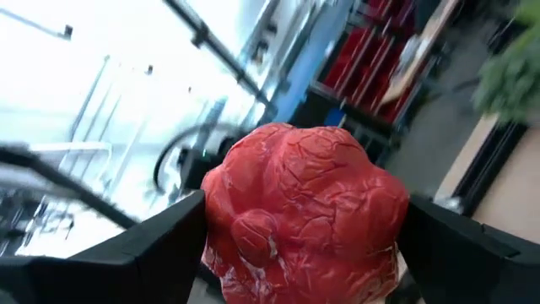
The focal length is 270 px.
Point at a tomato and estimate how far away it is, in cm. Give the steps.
Pixel: (301, 210)
Edges: (206, 213), (406, 213)
Size in pixels = 406 - 206 = 200 px
Actual size ≈ 6.5 cm
Distance = focal length × actual size / size in pixels = 270 × 6.5 / 200 = 8.8 cm
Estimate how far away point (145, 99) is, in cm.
306.3
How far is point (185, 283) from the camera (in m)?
0.081
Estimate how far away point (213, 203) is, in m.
0.093
